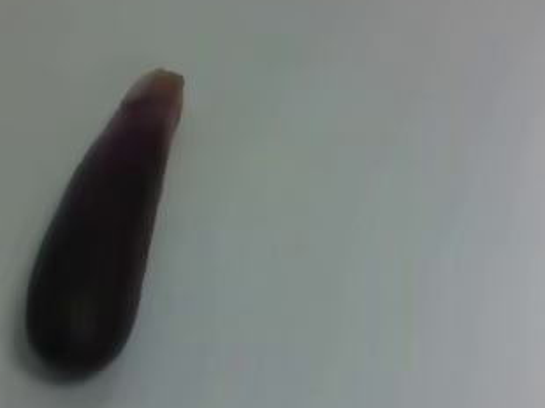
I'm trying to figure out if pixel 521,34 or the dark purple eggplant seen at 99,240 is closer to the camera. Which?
The dark purple eggplant seen at 99,240
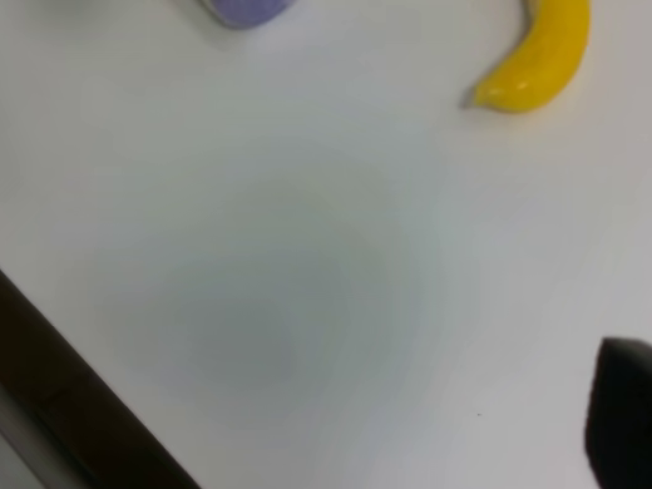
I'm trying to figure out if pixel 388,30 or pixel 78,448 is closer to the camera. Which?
Pixel 78,448
